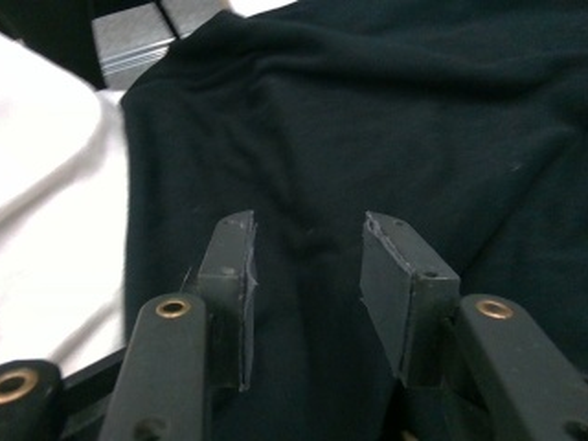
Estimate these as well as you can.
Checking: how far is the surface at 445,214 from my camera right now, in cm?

19.6

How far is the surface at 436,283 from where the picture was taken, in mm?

75

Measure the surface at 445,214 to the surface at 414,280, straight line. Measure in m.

0.131

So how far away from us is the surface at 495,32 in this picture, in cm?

24.8

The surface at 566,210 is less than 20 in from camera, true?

Yep

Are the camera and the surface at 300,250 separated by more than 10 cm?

Yep

